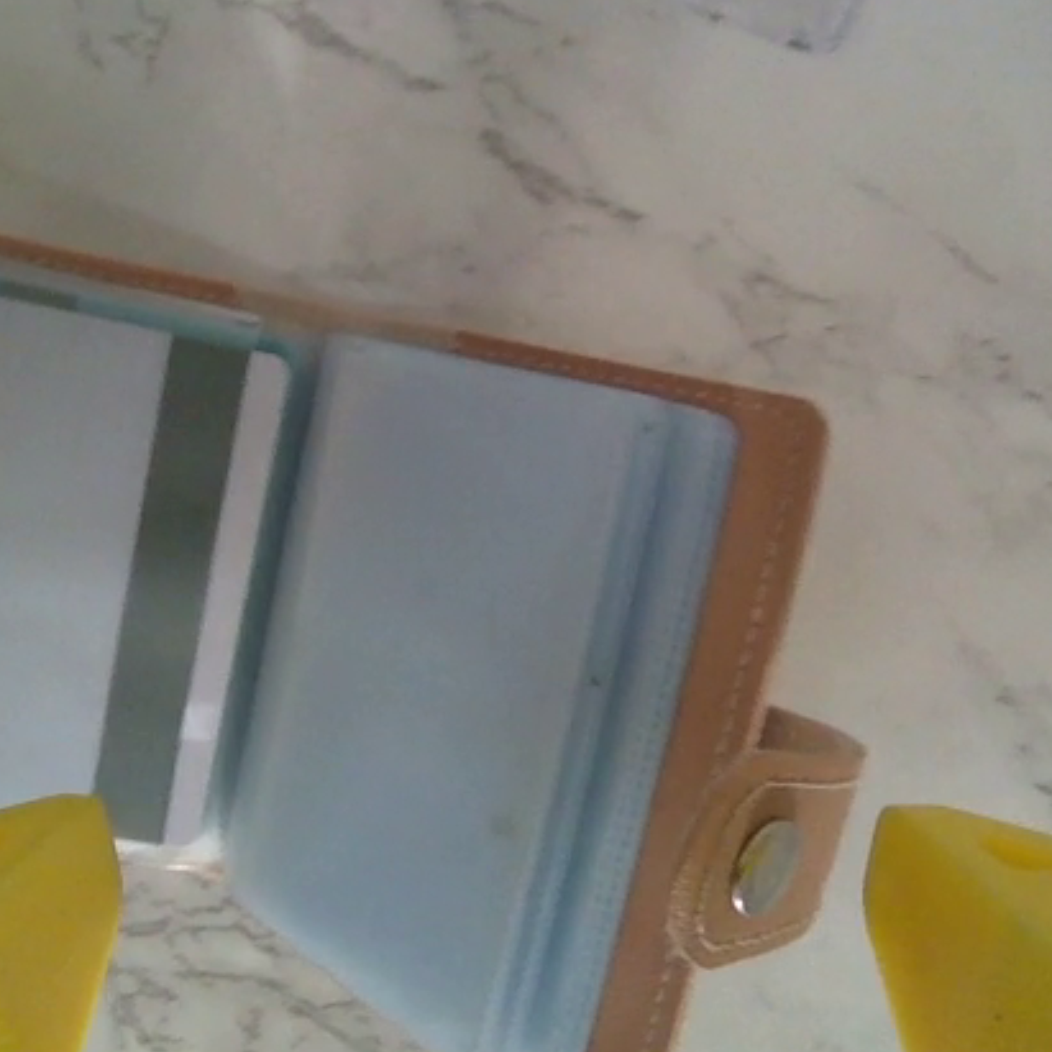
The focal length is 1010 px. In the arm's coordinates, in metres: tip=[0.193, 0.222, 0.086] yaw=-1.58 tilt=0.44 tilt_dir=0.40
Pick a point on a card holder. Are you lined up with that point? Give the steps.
Card holder: at (454, 584)
Spot straight below the gripper: (547, 734)
Error right in the image ≈ -0.014 m
Error up in the image ≈ 0.018 m
Image right, in the arm's axes = (cos(yaw), sin(yaw)) = (cos(-1.58), sin(-1.58)) = (-0.009, -1.000)
Image up, in the arm's axes = (-sin(yaw), cos(yaw)) = (1.000, -0.009)
Move = error right · image right + error up · image up = -0.014 · (-0.009, -1.000) + 0.018 · (1.000, -0.009) = (0.018, 0.014) m
Target = tip + move = (0.193, 0.222) + (0.018, 0.014) = (0.211, 0.236) m
Length of the move = √(0.018² + 0.014²) = 0.023 m
Lined up (within 0.02 m)? 0.023 ≥ 0.02, so no
